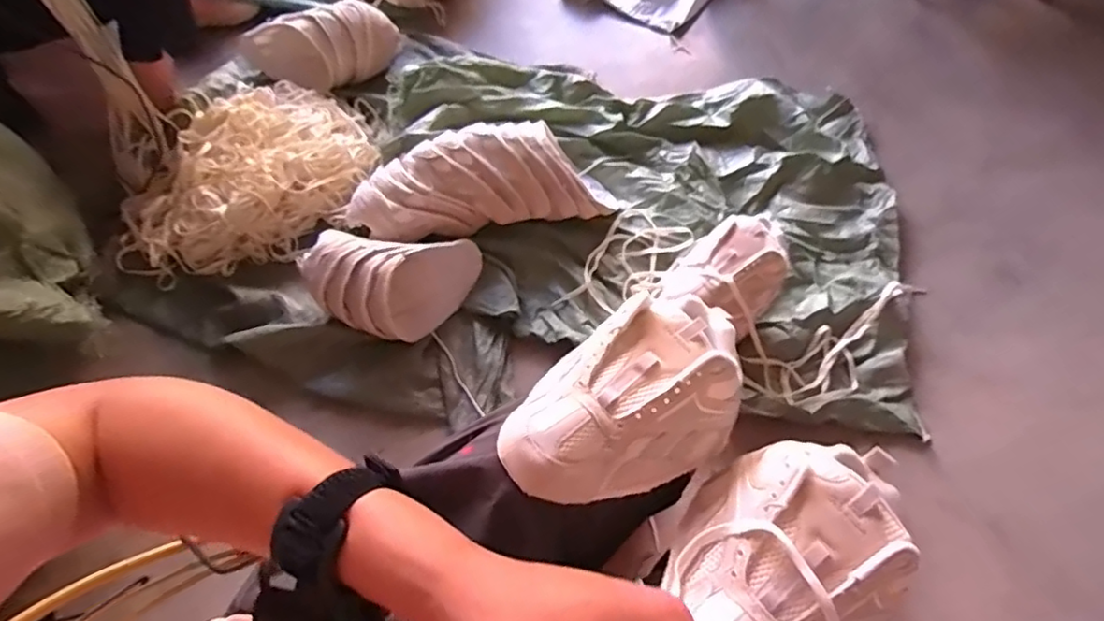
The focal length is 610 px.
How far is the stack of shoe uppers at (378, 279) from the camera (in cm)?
101.5
